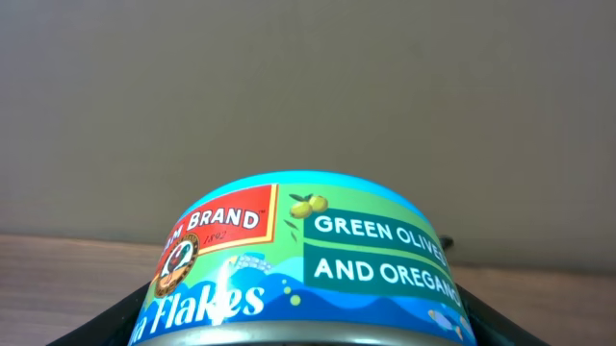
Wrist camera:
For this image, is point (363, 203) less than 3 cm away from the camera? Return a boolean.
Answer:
false
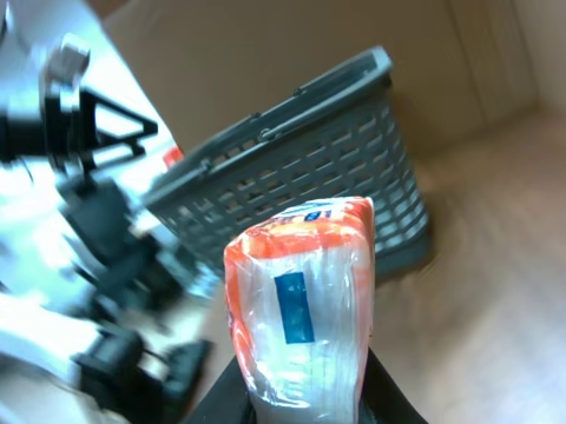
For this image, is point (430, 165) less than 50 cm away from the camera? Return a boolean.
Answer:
false
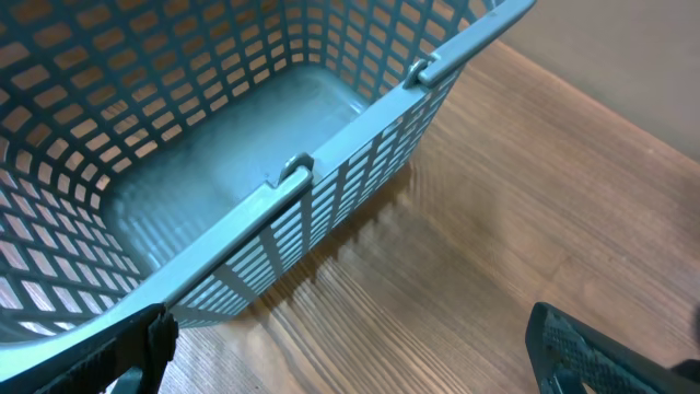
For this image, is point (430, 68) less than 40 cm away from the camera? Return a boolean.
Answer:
true
